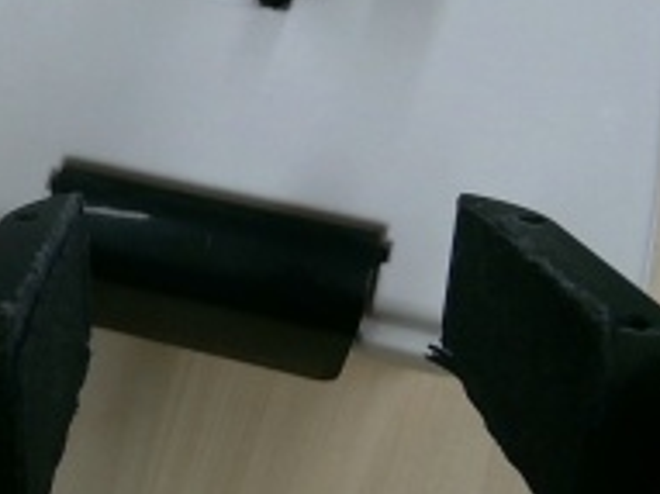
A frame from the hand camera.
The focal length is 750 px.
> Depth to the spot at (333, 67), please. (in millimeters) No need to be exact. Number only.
162
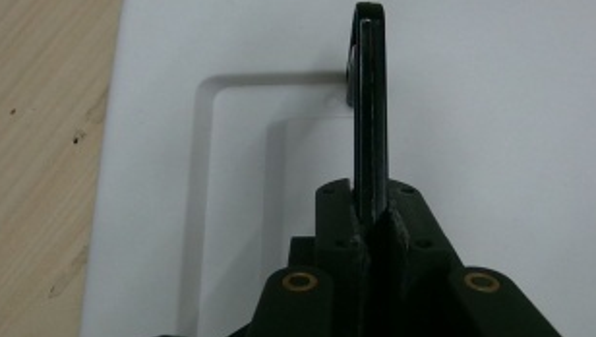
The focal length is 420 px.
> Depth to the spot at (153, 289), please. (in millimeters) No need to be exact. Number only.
135
